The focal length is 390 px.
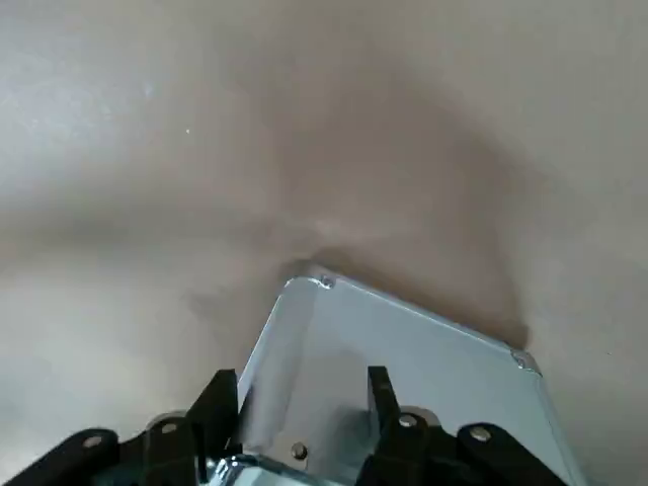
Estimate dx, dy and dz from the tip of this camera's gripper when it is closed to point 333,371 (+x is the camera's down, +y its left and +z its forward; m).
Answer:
(-0.003, -0.012, 0.005)

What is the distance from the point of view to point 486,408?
7.07 inches

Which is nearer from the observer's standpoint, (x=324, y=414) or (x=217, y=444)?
(x=217, y=444)

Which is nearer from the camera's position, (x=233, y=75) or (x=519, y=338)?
(x=233, y=75)

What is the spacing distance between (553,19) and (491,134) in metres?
0.048

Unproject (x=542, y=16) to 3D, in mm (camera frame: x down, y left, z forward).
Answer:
(-90, -85, 153)

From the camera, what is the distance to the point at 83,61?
0.186 meters

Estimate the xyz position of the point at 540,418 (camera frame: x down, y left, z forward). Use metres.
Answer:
(0.085, -0.105, 0.189)

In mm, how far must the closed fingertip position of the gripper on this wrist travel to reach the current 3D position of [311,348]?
15

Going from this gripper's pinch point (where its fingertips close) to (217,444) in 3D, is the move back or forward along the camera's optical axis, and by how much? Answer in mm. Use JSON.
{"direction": "back", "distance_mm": 35}

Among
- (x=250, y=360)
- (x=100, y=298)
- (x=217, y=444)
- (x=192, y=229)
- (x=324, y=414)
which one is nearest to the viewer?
(x=217, y=444)

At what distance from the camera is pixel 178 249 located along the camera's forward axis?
0.238 metres

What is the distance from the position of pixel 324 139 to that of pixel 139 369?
0.781ft

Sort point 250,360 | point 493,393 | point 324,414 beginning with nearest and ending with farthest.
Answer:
point 324,414 < point 250,360 < point 493,393

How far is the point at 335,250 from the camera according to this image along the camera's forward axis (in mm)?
223

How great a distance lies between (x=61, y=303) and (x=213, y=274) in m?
0.125

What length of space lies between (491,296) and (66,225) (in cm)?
26.0

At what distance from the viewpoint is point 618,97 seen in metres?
0.164

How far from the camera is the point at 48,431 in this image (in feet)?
1.232

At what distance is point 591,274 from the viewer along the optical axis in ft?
0.688

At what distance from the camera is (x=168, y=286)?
0.255m

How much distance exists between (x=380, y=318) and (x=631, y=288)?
139mm

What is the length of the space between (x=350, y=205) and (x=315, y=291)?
4.9 cm

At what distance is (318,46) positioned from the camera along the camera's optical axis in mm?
170

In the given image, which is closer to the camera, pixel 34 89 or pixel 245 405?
pixel 245 405

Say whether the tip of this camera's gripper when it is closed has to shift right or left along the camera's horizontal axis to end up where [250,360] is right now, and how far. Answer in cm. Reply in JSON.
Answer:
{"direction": "left", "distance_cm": 2.4}

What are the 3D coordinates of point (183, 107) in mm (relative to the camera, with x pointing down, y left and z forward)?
(-67, 70, 192)
